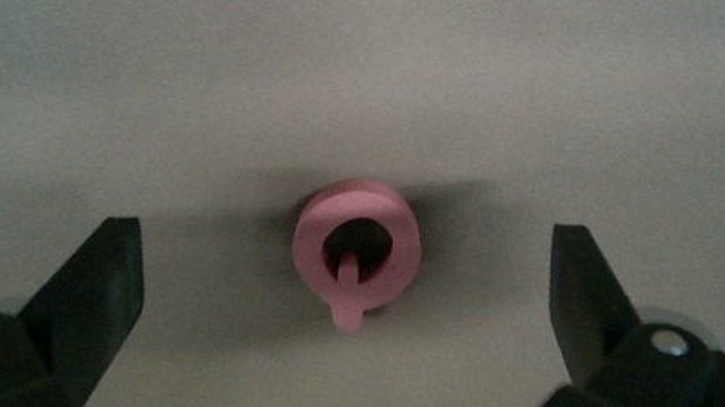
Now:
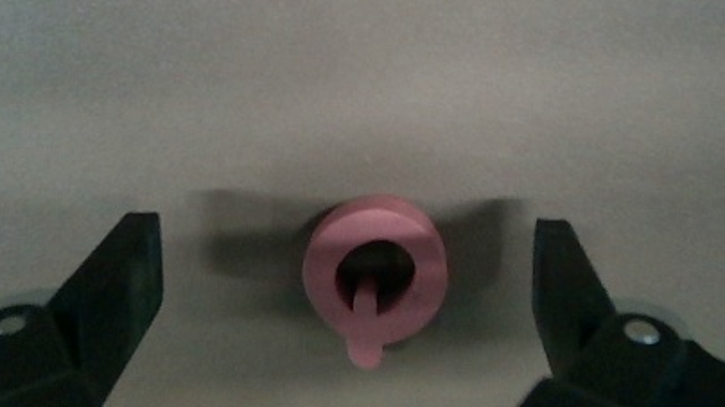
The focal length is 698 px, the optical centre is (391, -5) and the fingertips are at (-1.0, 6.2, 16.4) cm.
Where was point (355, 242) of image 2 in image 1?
[339, 220]
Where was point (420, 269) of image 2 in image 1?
[397, 243]
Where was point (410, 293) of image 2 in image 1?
[387, 264]
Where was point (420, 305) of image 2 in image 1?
[397, 275]
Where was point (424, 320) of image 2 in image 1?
[400, 287]
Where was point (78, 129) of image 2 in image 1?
[89, 122]
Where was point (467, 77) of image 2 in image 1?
[440, 74]
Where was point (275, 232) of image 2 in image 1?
[265, 210]
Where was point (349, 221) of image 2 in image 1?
[333, 201]
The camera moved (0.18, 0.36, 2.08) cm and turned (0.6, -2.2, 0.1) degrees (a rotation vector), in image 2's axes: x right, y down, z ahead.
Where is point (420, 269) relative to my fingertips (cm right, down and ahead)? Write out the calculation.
Same point in image 1: (397, 243)
Lens distortion: small, but there's too little parallax to triangulate reliably
Depth by eye ≈ 15.4 cm
Right of the camera = (x - centre x) * depth / focal length = (420 - 391) * 15.4 / 698 = 0.6 cm
Down from the camera = (y - centre y) * depth / focal length = (269 - (-5)) * 15.4 / 698 = 6.0 cm
From the fingertips = (right, down, depth) - fingertips = (0.6, 6.0, 15.4) - (-1.0, 6.2, 16.4) = (1.6, -0.2, -1.0) cm
Between the fingers? yes
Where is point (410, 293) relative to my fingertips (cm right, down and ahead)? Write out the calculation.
Same point in image 1: (387, 264)
Lens distortion: small
With the camera's turn undone = (387, 264) rotated by (-0.6, 2.2, -0.1) degrees = (414, 273)
Parallax in y = 273 - 293 = -20 px
Pixels from centre = 273 - (-5) = 278 px
Depth = (focal length * move down - pixels from centre * move ahead) / parallax = (698 * 0.36 - 278 * 2.08) / (-20) = (251.28 - 578.24) / (-20) = -326.96 / (-20) = 16.3 cm
Right of the camera = (x - centre x) * depth / focal length = (410 - 391) * 16.3 / 698 = 0.4 cm
Down from the camera = (y - centre y) * depth / focal length = (293 - (-5)) * 16.3 / 698 = 7.0 cm
From the fingertips = (right, down, depth) - fingertips = (0.4, 7.0, 16.3) - (-1.0, 6.2, 16.4) = (1.4, 0.8, -0.1) cm
Between the fingers? yes
